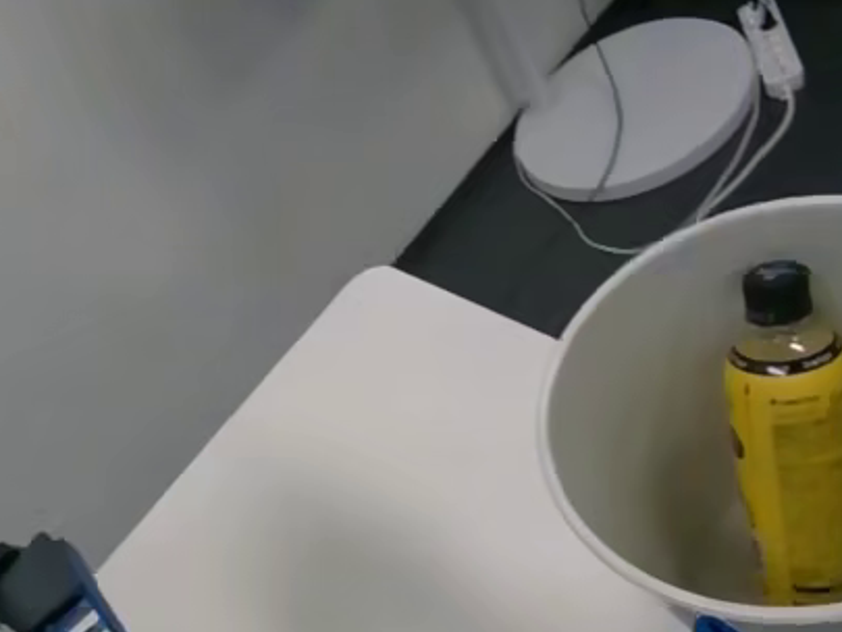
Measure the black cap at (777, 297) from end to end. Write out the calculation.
Physical size ~ 3.0 cm
Endpoints: (775, 263), (779, 325)
Apparent size = sqrt((779 - 775)**2 + (325 - 263)**2) = 62 px
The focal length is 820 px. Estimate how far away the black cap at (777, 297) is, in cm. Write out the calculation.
Depth = focal length * physical size / apparent size = 820 * 3.0 / 62 = 39.7 cm
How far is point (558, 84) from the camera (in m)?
2.12
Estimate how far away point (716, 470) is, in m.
0.52
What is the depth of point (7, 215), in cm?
143.9
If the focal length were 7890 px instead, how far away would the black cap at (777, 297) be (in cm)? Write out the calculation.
Depth = focal length * physical size / apparent size = 7890 * 3.0 / 62 = 381.8 cm
